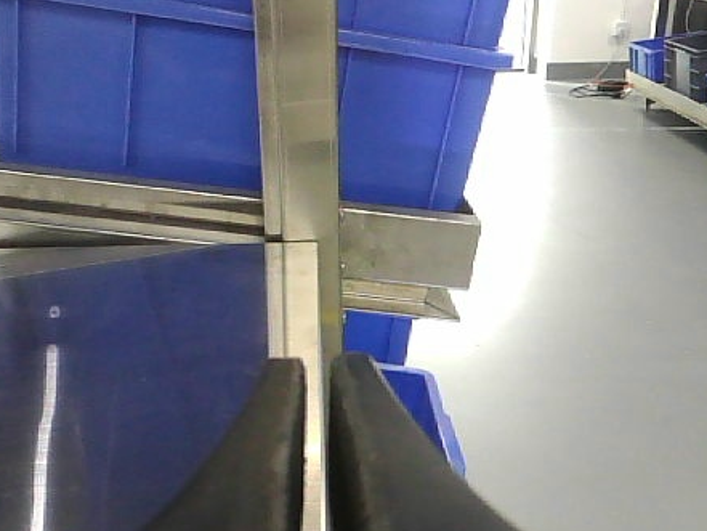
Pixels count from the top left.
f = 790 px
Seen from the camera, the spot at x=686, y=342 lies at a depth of 84 inches.
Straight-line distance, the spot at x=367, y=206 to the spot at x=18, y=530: 18 inches.
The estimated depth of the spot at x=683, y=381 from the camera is 77 inches.
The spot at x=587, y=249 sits 106 inches from the camera.
